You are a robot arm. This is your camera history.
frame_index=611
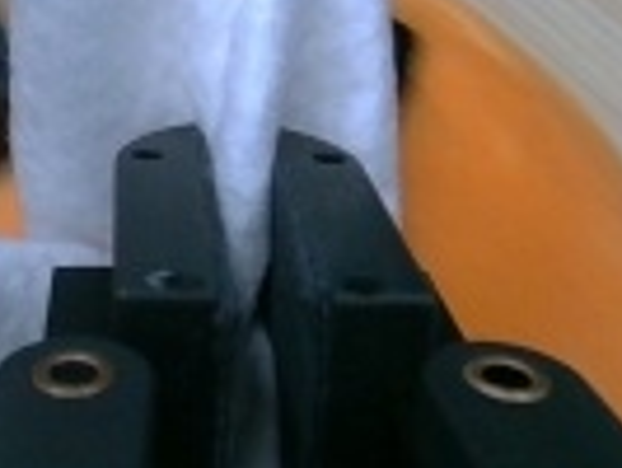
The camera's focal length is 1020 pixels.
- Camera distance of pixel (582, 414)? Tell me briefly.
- 69 mm from the camera.
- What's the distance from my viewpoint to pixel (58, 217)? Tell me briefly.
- Around 104 mm.
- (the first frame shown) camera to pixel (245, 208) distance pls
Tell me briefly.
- Depth: 94 mm.
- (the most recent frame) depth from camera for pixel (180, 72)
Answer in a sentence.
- It's 103 mm away.
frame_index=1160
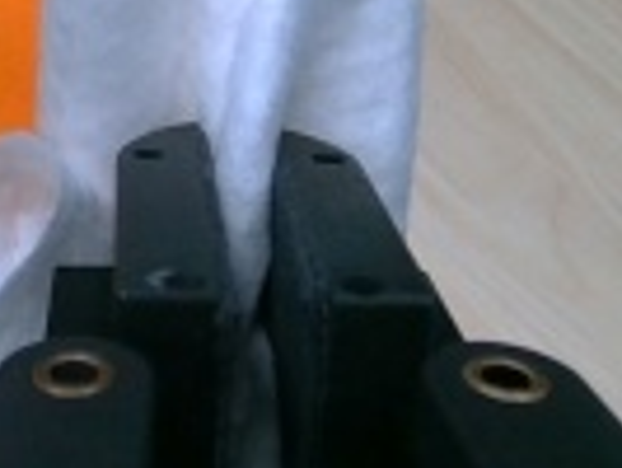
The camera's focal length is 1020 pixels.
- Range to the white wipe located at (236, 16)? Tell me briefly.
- 111 mm.
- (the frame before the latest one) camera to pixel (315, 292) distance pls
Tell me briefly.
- Estimated at 75 mm.
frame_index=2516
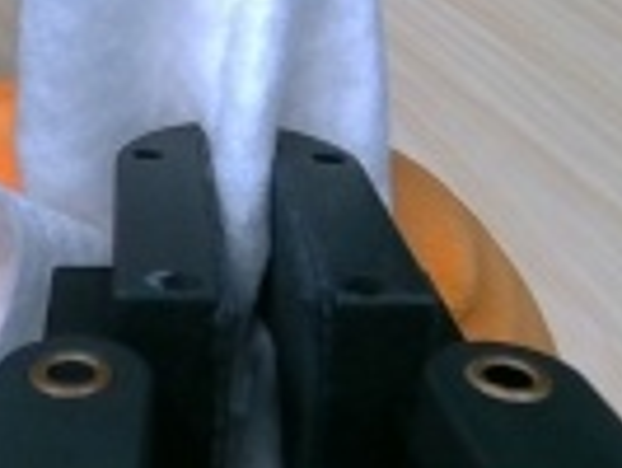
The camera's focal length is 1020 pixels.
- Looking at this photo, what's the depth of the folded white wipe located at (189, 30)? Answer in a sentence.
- It's 104 mm away.
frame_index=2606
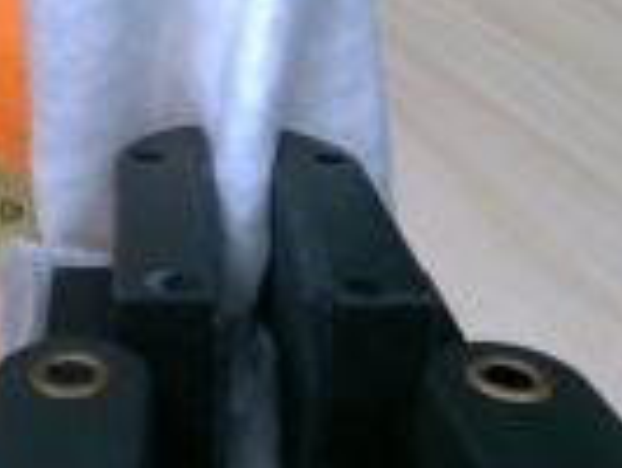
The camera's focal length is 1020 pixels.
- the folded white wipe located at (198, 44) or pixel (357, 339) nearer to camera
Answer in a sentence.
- It looks like pixel (357, 339) is nearer.
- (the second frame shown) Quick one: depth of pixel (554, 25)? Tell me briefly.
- Around 297 mm.
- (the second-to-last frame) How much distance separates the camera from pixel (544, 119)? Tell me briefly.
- Maybe 308 mm.
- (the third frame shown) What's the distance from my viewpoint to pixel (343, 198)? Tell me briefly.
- 91 mm or so.
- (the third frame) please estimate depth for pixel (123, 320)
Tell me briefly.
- Looks like 75 mm.
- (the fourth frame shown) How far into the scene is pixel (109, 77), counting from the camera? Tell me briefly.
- 94 mm, roughly.
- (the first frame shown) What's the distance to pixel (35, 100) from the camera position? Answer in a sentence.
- The camera is 102 mm from pixel (35, 100).
